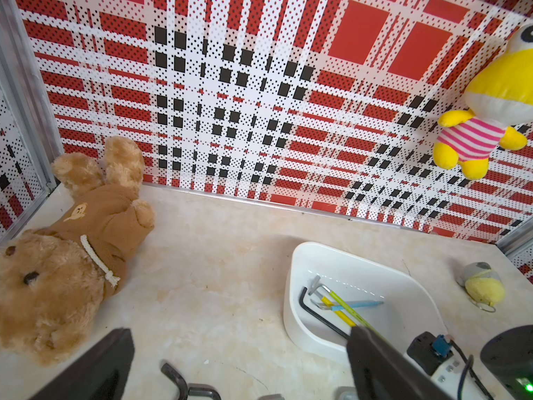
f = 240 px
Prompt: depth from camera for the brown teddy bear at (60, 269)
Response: The image puts the brown teddy bear at a depth of 264 millimetres.

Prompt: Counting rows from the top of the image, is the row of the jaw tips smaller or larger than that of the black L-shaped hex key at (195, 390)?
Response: The row number is smaller for the jaw tips.

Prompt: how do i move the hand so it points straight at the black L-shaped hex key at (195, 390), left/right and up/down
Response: To center the black L-shaped hex key at (195, 390) on the tool axis, the gripper moves 54 millimetres left and 232 millimetres down.

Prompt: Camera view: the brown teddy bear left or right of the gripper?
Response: For alignment with the brown teddy bear, the direction of travel is left.

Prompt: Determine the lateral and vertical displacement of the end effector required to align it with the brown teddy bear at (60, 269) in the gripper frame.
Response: To center the brown teddy bear at (60, 269) on the tool axis, the gripper moves 201 millimetres left and 90 millimetres down.

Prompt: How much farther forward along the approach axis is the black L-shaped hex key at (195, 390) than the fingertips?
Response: The gripper's remaining advance to be level with the black L-shaped hex key at (195, 390) is 100 millimetres.

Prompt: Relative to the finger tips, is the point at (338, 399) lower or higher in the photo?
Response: In the photo, the point at (338, 399) appears lower than the finger tips.

